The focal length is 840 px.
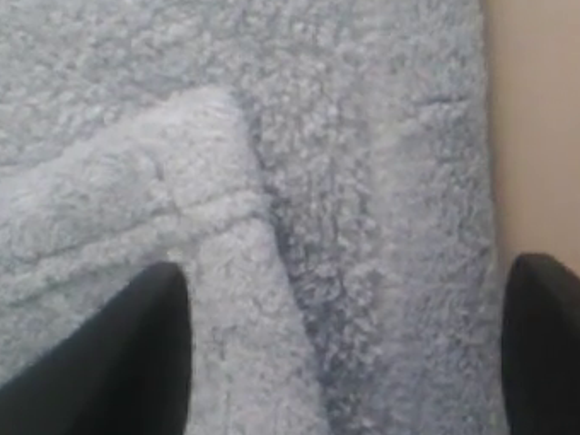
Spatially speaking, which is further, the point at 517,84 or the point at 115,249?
the point at 115,249

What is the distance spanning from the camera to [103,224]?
5.98 inches

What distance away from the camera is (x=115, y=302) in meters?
0.104

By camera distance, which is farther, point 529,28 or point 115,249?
point 115,249

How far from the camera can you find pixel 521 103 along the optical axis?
12.2 cm

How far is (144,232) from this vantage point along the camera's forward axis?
0.487 feet

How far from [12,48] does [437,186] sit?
0.084 meters

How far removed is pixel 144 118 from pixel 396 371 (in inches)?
2.41

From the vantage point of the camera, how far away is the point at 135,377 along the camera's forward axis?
9.5 cm

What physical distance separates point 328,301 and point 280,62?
0.135 ft

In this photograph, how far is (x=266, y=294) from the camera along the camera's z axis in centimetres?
14.3

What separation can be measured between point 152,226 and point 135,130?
0.017 meters

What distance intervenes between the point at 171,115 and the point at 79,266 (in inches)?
1.32

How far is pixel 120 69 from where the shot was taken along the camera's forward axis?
15.0 centimetres

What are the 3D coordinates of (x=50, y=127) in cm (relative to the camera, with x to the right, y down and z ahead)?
(-4.4, -1.7, 15.7)

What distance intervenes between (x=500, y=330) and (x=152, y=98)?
2.78 inches

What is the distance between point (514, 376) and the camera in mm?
115

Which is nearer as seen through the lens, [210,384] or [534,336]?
[534,336]

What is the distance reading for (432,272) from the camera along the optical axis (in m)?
0.136

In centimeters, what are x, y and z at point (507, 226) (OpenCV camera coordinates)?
(3.3, 0.1, 12.8)

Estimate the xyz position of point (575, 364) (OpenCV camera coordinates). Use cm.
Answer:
(3.1, 1.6, 9.2)
